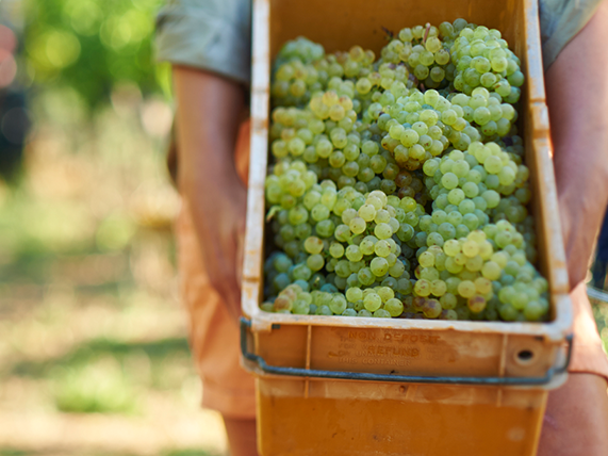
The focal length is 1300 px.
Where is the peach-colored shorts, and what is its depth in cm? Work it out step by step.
Position in the image: (228, 329)
Edge pixels: (190, 318), (603, 348)
Apparent span = √((603 - 190)² + (348 - 318)²) = 414 px
Actual span ≈ 48.0 cm
Distance from the camera = focal length × actual span / apparent span = 1300 × 48.0 / 414 = 150.7 cm
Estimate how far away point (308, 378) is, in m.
1.182
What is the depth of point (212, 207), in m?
1.398
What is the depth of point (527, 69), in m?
1.299
